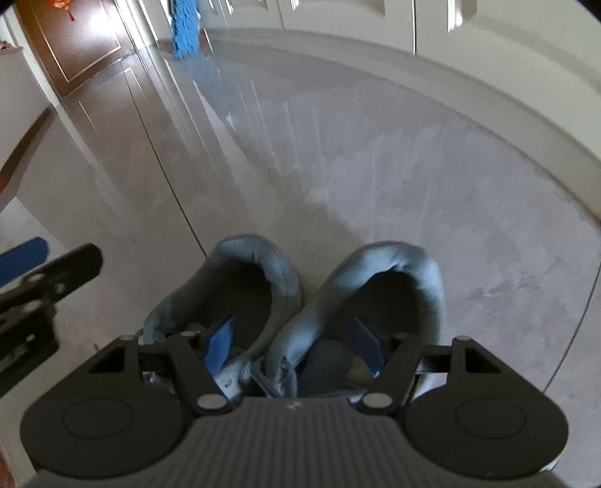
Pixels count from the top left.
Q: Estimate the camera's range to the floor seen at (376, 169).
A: 0.317 metres
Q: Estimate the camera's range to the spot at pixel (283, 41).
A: 0.622 metres
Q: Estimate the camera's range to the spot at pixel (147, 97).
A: 0.680 metres
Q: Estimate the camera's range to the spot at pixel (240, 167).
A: 0.366 metres
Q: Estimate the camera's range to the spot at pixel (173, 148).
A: 0.438 metres
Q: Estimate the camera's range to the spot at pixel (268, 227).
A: 0.298 metres
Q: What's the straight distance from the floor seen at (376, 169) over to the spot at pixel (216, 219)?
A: 0.198 metres
